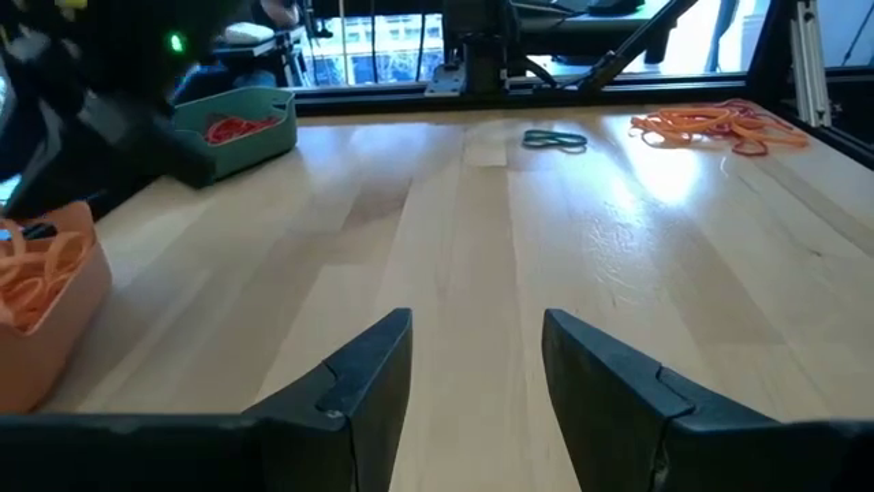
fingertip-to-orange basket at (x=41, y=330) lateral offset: Left 216 millimetres.
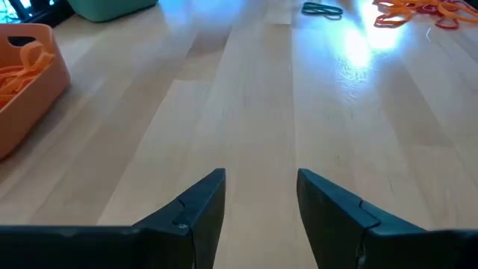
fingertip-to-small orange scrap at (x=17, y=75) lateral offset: Left 228 millimetres.
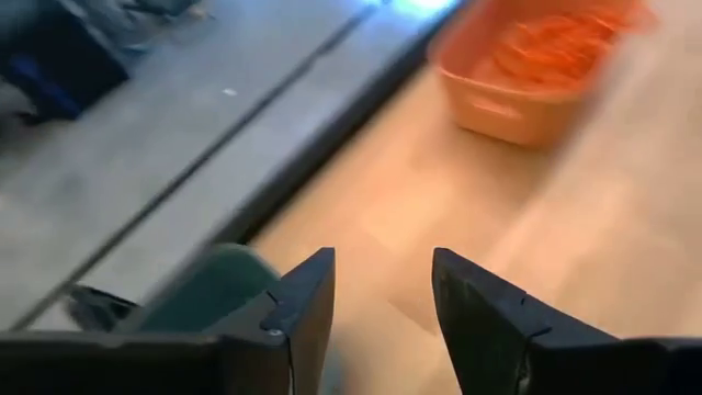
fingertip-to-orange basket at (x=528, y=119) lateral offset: Right 99 millimetres.
